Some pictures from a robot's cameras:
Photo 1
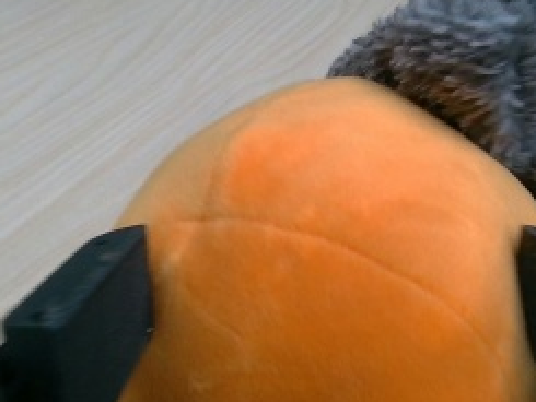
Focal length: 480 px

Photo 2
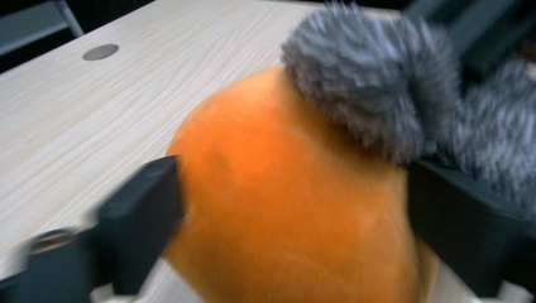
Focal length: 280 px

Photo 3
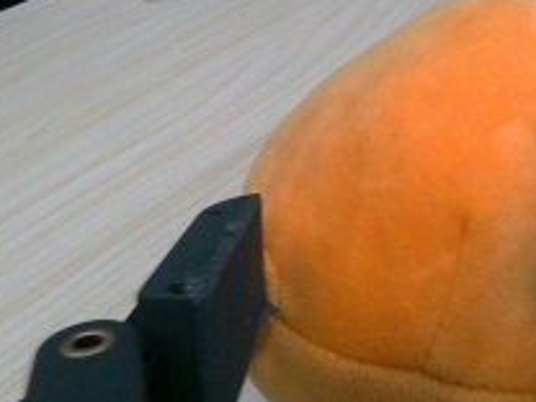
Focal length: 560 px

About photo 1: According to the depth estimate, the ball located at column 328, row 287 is 3.2 in from the camera.
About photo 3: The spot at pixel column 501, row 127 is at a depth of 3.5 in.
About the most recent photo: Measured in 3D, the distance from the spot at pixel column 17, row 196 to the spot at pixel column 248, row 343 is 8.3 in.
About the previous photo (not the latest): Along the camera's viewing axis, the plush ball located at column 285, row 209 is 3.3 in out.
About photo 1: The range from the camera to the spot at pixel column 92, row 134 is 10.5 in.
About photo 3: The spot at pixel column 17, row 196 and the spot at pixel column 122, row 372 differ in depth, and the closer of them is the spot at pixel column 122, row 372.
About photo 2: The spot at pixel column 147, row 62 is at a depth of 14.0 in.
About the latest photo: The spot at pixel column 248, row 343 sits 3.6 in from the camera.
